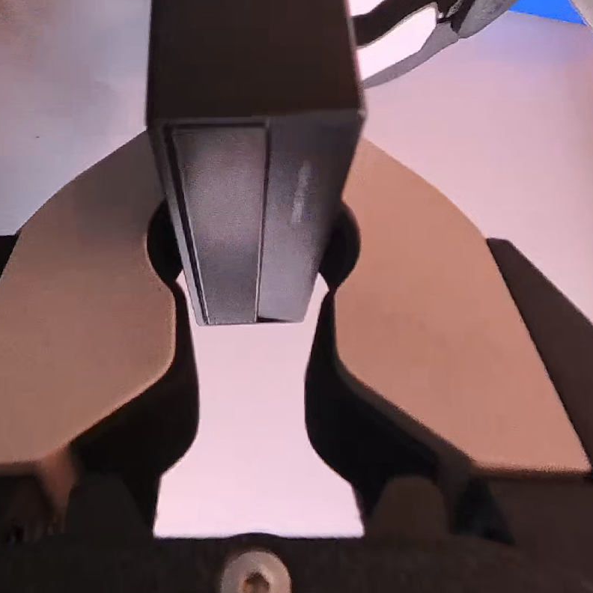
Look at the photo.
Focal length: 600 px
Which has the larger depth value, the point at [33, 121] or the point at [552, 383]? point at [33, 121]
The point at [389, 64]: more than 12 cm from the lens or not? Answer yes or no. Yes.
distance camera the point at [575, 136]
Measure in centimetres. No need to be exact. Just the number. 40
Judging from the image, how far is the point at [469, 393] from the point at [389, 64]? Measure in centimetres. No need to be exact. Just the number. 15
